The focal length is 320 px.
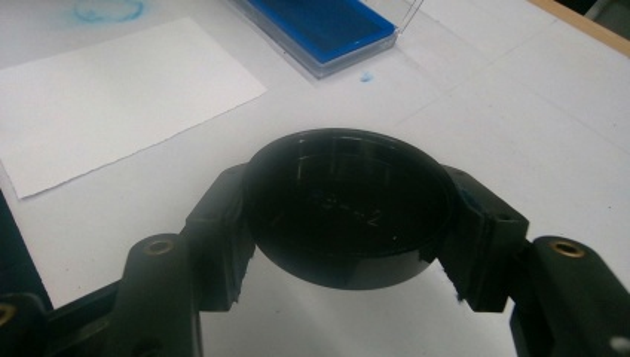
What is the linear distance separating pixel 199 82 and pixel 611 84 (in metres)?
0.36

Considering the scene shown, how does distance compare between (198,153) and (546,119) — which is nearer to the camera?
(198,153)

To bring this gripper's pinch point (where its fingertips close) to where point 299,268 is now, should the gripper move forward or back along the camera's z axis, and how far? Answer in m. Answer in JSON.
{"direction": "back", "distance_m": 0.032}

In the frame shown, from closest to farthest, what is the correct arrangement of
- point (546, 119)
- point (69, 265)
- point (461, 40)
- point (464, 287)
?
1. point (464, 287)
2. point (69, 265)
3. point (546, 119)
4. point (461, 40)

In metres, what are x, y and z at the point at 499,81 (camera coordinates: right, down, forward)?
(0.158, -0.082, 0.273)

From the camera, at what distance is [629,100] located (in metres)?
0.28

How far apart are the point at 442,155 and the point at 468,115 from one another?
52mm

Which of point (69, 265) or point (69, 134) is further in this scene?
point (69, 134)

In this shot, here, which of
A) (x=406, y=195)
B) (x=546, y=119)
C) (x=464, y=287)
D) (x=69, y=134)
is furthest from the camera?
(x=546, y=119)

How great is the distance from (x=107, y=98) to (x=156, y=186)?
0.247 ft

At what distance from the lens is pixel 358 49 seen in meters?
0.25

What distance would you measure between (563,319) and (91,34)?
11.67 inches

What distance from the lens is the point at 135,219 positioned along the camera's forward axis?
160mm

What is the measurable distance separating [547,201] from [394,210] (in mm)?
156

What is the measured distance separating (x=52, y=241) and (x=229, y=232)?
0.413ft

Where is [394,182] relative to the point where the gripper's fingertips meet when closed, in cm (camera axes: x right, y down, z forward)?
(2.1, -0.5, 0.6)

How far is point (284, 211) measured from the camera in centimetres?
11.0

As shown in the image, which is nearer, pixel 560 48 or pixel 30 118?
pixel 30 118

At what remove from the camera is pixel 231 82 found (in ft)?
0.73

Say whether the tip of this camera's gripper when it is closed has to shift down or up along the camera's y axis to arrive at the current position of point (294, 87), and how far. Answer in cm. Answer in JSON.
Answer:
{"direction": "up", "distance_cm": 7.1}

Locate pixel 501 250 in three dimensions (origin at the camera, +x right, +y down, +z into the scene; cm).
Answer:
(4.3, 1.7, 7.4)

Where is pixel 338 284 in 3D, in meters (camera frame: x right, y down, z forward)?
(0.006, 0.027, 0.080)

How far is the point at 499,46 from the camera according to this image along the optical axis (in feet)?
1.00

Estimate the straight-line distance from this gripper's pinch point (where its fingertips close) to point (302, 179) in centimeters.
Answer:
2.0

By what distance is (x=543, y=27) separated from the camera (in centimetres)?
34.0

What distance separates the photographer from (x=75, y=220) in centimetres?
15.5

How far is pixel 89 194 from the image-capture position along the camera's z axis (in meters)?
0.16
